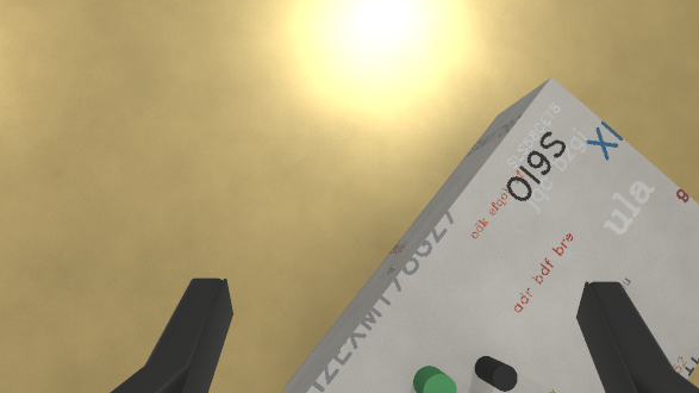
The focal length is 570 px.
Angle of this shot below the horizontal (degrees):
81
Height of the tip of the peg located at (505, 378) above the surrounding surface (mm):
20
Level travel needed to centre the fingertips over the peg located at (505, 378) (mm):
61
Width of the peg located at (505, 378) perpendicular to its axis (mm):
10
